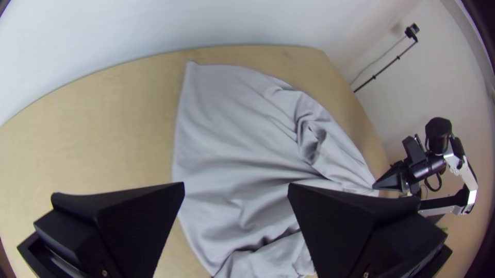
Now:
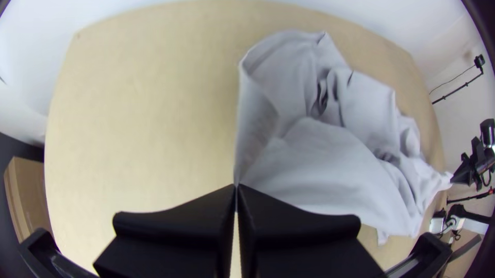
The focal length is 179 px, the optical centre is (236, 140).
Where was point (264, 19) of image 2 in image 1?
[116, 92]
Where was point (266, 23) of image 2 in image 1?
[118, 97]
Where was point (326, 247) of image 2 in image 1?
on the gripper
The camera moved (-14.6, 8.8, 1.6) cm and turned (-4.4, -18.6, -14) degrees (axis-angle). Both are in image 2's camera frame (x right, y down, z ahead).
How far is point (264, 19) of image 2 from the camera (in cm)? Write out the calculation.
Same point in image 1: (116, 92)
Lens distortion: too large to triangulate
Depth by eye: about 28.1 cm
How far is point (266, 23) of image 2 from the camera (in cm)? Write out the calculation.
Same point in image 1: (118, 97)
Lens distortion: too large to triangulate
Depth by eye: about 27.9 cm
